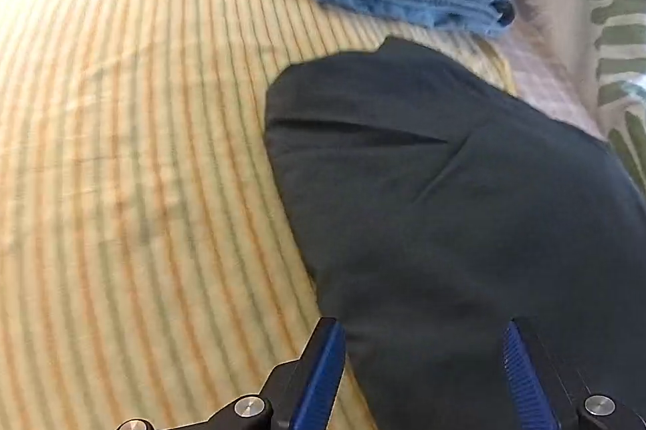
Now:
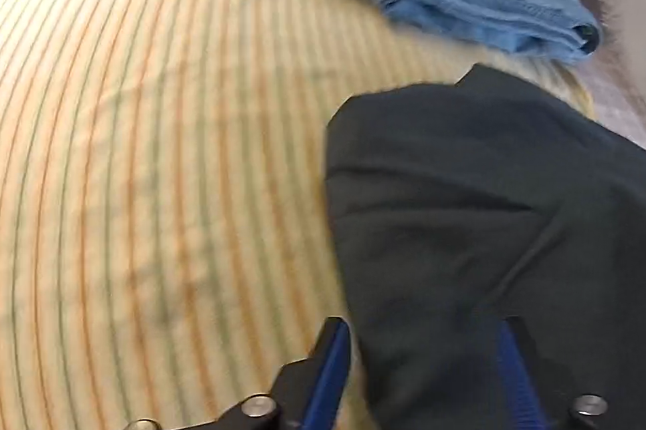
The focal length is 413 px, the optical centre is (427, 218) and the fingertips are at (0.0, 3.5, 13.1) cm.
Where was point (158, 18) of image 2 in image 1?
[128, 7]
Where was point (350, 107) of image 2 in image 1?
[288, 73]
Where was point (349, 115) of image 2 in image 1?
[287, 79]
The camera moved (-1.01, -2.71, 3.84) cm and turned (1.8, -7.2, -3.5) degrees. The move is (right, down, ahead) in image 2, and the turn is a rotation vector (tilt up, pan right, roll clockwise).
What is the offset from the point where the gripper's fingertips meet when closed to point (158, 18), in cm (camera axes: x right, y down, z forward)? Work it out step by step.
Same point in image 1: (128, 7)
Lens distortion: too large to triangulate
Depth: about 15.2 cm
Right of the camera: about -13.1 cm
Down from the camera: about -9.8 cm
From the fingertips = (right, down, depth) - fingertips = (-13.1, -9.8, 15.2) - (0.0, 3.5, 13.1) = (-13.1, -13.3, 2.1) cm
Between the fingers? no
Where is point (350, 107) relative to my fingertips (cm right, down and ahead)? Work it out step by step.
Same point in image 1: (288, 73)
Lens distortion: too large to triangulate
Depth: about 16.6 cm
Right of the camera: about -3.2 cm
Down from the camera: about -4.7 cm
From the fingertips = (right, down, depth) - fingertips = (-3.2, -4.7, 16.6) - (0.0, 3.5, 13.1) = (-3.2, -8.2, 3.5) cm
Between the fingers? no
